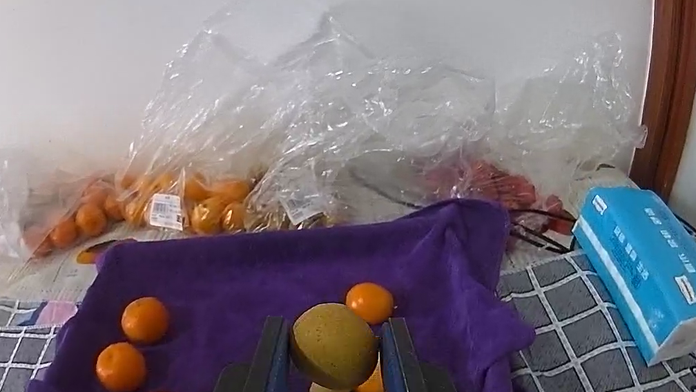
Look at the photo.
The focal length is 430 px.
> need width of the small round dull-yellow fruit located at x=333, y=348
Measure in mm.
about 25 mm
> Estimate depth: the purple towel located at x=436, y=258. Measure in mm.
about 355 mm
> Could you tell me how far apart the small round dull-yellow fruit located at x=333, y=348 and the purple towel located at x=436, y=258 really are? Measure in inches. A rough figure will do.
about 10 in
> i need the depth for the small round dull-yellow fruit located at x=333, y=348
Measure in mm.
about 110 mm
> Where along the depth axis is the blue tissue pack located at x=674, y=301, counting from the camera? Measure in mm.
about 225 mm
